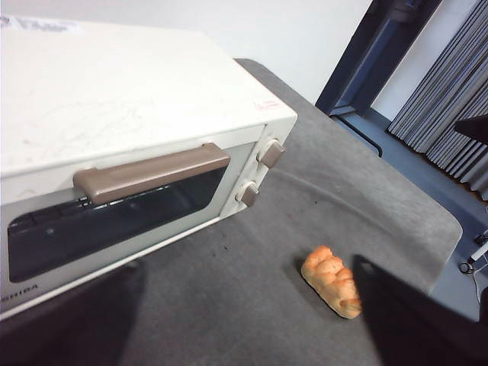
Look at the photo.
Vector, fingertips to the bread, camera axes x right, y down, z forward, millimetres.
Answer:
[105, 95, 369]
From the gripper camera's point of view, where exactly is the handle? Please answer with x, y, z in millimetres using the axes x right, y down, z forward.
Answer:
[-101, 2, 241]
